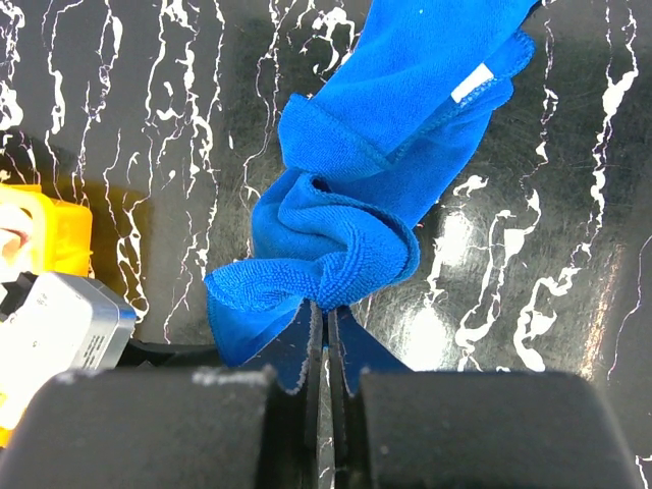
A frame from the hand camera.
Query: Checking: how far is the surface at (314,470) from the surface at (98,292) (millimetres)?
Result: 137
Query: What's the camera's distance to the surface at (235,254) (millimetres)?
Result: 326
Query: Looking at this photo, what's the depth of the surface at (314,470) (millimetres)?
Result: 71
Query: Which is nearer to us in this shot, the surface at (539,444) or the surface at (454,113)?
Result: surface at (539,444)
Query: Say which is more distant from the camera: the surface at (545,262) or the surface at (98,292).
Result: surface at (545,262)
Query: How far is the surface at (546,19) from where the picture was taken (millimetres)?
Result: 251
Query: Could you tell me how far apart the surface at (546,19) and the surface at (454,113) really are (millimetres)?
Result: 106
